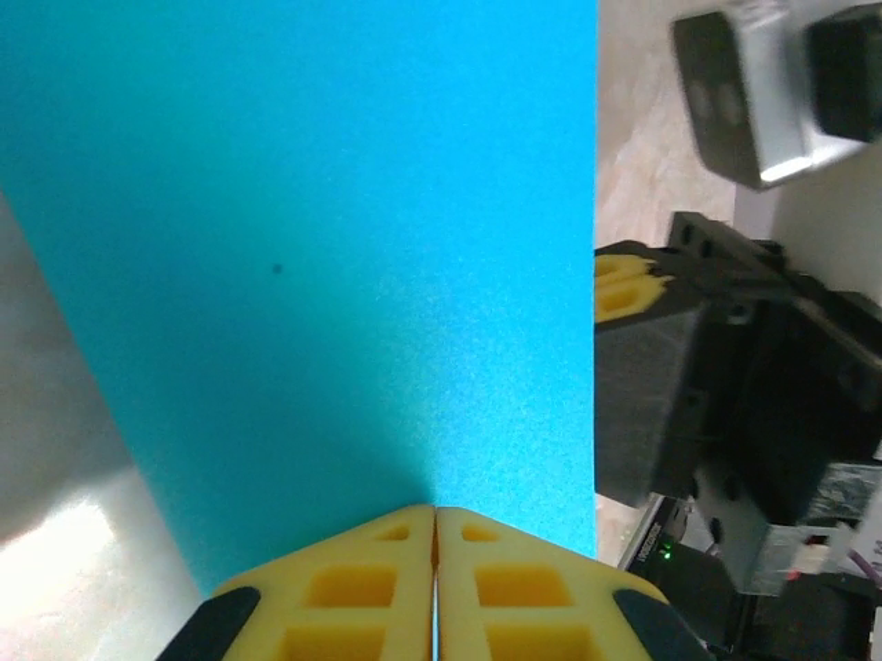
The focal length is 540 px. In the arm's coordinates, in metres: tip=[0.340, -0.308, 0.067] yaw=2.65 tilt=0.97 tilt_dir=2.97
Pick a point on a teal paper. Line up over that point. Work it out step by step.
Teal paper: at (305, 216)
Spot straight below the gripper: (257, 459)
Gap right in the image ~ -0.018 m (measured parallel to the ground, though from here the point appears right of the landing spot)
Gap up in the image ~ 0.053 m
Image right, in the arm's axes = (cos(yaw), sin(yaw)) = (cos(2.65), sin(2.65)) = (-0.882, 0.472)
Image up, in the arm's axes = (-sin(yaw), cos(yaw)) = (-0.472, -0.882)
Move = gap right * image right + gap up * image up = -0.018 * (-0.882, 0.472) + 0.053 * (-0.472, -0.882) = (-0.009, -0.055) m
Target = tip + move = (0.340, -0.308) + (-0.009, -0.055) = (0.331, -0.363) m
Distance to move = sqrt((-0.009)**2 + (-0.055)**2) = 0.056 m
Lined up to begin with (within 0.02 m)? 0.056 >= 0.02, so no
